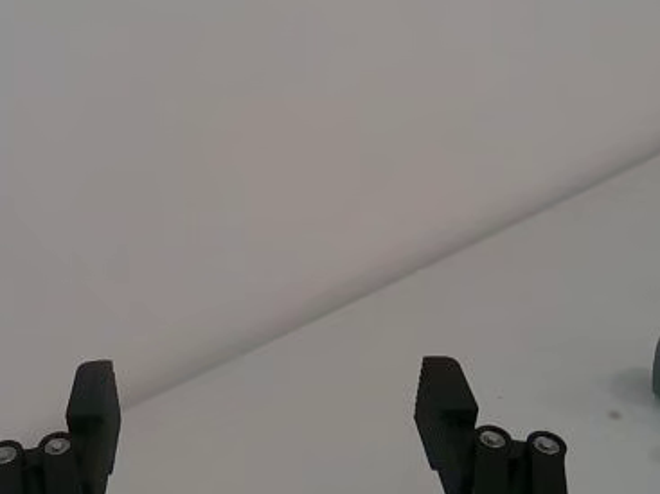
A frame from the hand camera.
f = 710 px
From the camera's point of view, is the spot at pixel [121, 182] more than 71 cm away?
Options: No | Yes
No
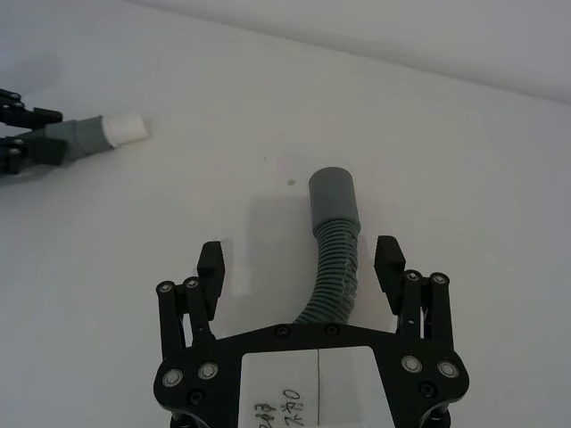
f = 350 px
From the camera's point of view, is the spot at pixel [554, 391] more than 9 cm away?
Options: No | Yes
Yes
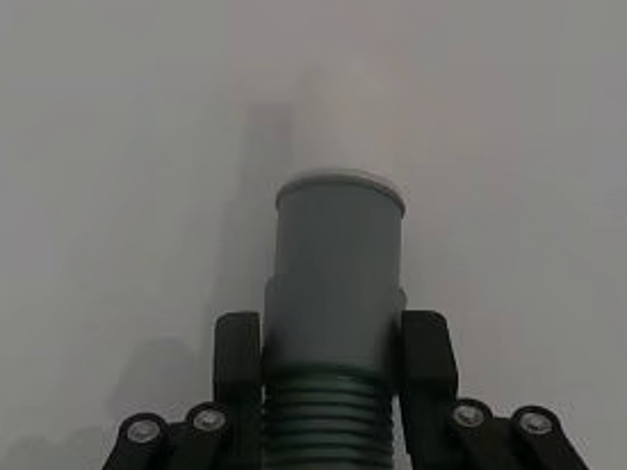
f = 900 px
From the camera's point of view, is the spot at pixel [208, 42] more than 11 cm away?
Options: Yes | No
Yes
